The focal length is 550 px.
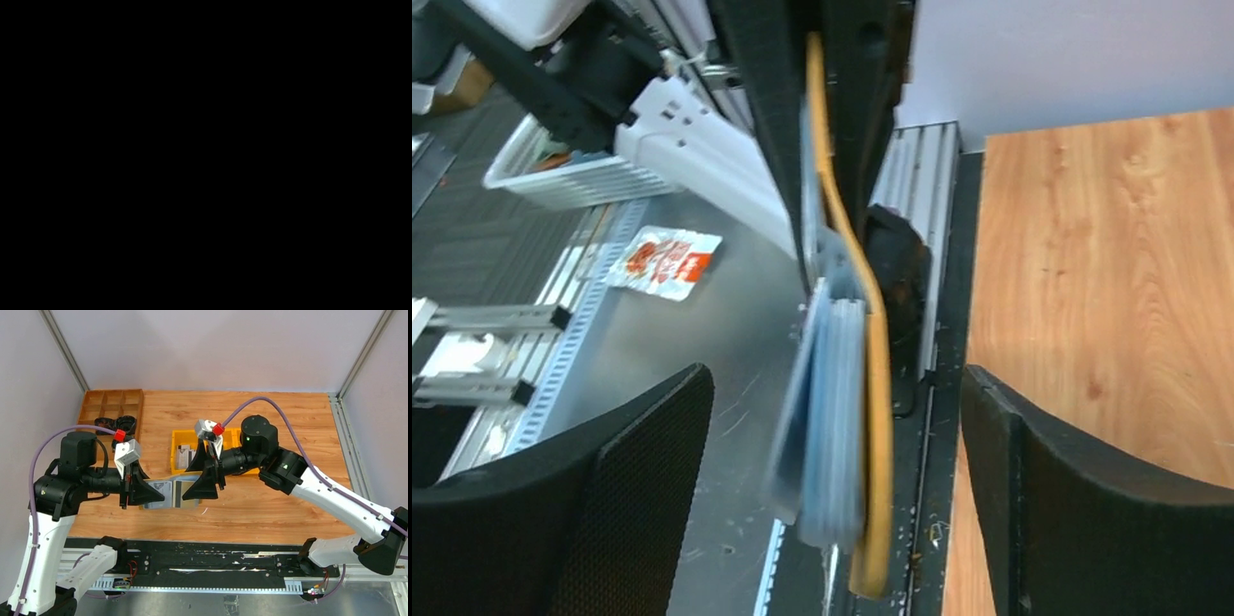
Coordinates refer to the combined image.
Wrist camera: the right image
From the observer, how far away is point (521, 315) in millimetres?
783

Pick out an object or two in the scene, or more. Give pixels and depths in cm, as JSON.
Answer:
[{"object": "card holder", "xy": [875, 425], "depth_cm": 11.7}, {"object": "credit cards", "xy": [828, 425], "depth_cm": 11.8}]

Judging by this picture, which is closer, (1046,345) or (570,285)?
(1046,345)

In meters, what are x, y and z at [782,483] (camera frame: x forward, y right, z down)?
(0.122, -0.009, 0.038)

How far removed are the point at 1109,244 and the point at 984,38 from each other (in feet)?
0.894

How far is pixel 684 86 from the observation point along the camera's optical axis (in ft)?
1.388

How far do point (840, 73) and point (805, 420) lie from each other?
100 millimetres

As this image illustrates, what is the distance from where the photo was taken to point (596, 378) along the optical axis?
0.695 metres

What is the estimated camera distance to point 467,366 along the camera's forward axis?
2.607 ft

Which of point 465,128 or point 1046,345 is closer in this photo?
point 1046,345

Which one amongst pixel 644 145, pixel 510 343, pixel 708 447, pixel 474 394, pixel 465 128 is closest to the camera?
pixel 644 145

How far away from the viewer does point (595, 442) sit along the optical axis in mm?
92

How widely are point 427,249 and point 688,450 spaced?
128.01 inches

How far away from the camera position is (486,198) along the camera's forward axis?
282.8 cm

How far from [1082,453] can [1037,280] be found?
496mm

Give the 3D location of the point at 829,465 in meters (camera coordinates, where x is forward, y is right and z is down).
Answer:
(0.114, 0.002, 0.033)

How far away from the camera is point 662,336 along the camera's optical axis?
0.690 m

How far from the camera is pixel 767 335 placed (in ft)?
2.065
